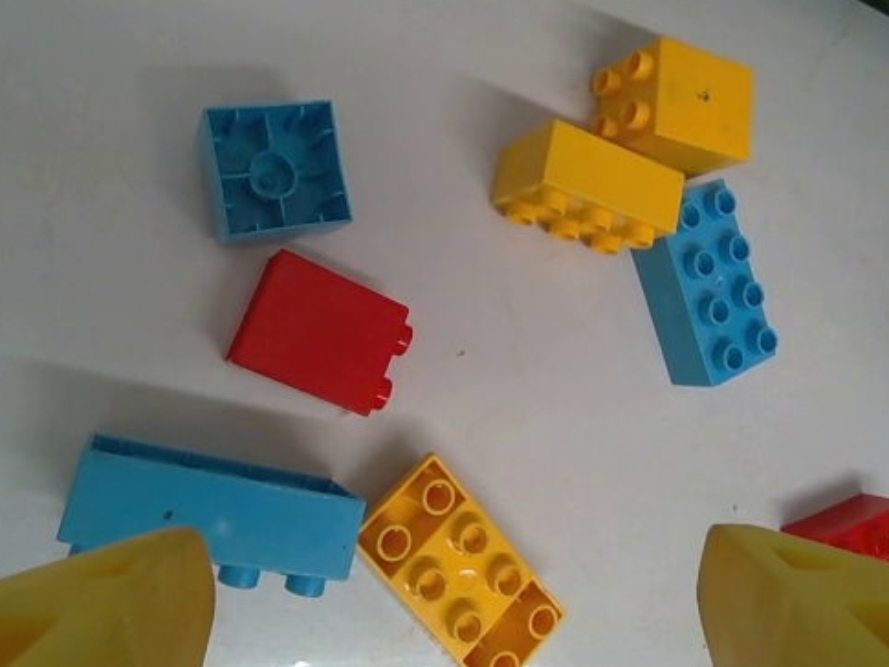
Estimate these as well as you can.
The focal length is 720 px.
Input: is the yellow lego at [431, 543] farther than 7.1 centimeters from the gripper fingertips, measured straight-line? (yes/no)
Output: yes
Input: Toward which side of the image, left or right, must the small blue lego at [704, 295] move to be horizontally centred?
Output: left
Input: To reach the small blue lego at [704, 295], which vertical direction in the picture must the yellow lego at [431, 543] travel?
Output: up
